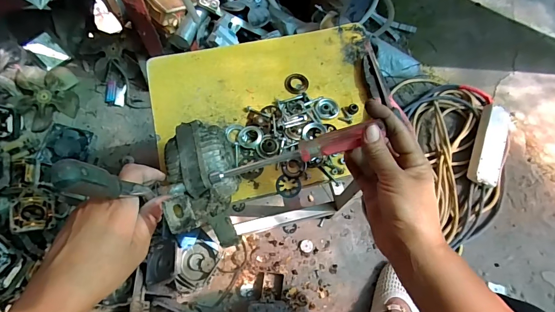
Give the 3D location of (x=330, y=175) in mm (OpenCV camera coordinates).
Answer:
(68, 25, 448)

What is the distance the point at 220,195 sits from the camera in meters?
0.378

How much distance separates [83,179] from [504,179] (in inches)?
39.24

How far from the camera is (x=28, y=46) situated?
897 mm

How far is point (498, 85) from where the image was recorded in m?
1.066

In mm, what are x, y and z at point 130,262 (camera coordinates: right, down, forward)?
(-128, 93, 301)

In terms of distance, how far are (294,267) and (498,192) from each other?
1.855 ft

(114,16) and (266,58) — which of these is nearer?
(266,58)

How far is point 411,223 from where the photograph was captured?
29.2cm

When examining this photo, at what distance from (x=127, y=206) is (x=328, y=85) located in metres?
0.320

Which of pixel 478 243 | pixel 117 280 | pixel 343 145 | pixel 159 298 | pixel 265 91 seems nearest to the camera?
pixel 117 280

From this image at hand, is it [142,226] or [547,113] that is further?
[547,113]

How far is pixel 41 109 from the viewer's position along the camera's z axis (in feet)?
2.996

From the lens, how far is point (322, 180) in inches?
17.58

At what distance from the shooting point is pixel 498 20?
1.162 metres

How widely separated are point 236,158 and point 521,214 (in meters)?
0.820

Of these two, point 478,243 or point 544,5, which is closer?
point 478,243

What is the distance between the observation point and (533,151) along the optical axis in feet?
3.231

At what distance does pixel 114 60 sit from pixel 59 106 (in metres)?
0.188

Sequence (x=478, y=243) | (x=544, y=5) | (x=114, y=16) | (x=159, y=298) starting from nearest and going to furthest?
(x=159, y=298) < (x=478, y=243) < (x=114, y=16) < (x=544, y=5)

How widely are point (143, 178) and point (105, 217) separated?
0.166 feet

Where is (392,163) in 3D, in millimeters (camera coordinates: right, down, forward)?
(104, 7, 312)

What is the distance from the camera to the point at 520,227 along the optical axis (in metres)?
0.875
